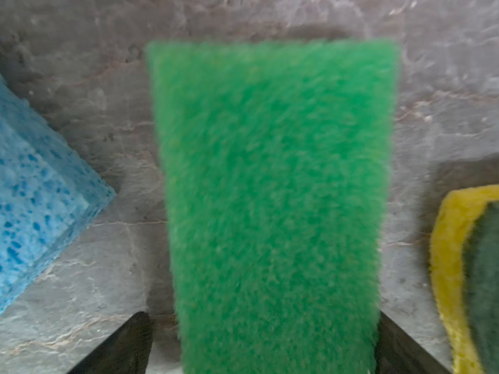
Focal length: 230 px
With x counting up from the image's left edge, would assigning the green sponge at (292, 358)'s x to the scourer at (13, 192) by mistake give an x that is too small or too large? Format: JSON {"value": "too large"}
Sideways bump of the scourer at (13, 192) with the gripper: leading edge is left or right, camera view? Format: JSON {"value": "left"}
If the picture were flipped upside down, would the scourer at (13, 192) be above the green sponge at (292, 358)? Format: JSON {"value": "no"}
